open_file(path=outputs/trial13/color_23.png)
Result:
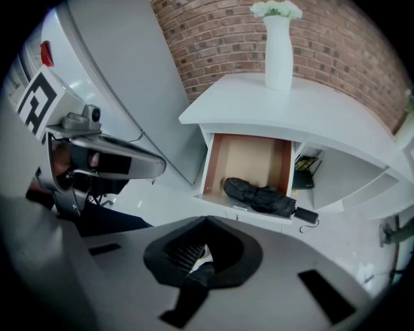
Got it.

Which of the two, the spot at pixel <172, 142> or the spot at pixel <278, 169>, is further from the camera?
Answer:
the spot at pixel <172, 142>
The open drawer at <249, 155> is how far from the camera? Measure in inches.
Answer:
approximately 15.2 inches
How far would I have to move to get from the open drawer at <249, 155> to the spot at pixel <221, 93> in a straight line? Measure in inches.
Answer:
approximately 10.1 inches
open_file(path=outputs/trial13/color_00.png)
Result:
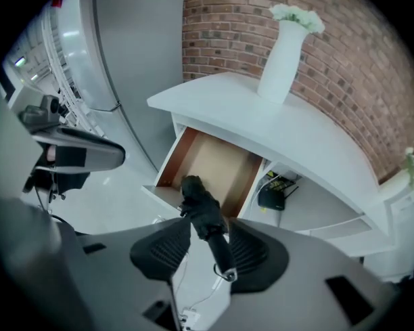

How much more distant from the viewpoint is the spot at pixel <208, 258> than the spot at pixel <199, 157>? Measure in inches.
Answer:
approximately 6.7 inches
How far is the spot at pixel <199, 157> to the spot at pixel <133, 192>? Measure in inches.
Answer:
approximately 30.8 inches
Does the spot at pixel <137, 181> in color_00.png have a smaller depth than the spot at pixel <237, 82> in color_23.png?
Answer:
nope
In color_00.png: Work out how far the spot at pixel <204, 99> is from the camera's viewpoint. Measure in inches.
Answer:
approximately 8.5 inches
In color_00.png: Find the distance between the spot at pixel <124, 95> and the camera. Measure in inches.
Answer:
approximately 13.2 inches
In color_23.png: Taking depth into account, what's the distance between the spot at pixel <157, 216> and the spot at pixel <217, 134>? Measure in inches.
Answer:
approximately 41.0 inches
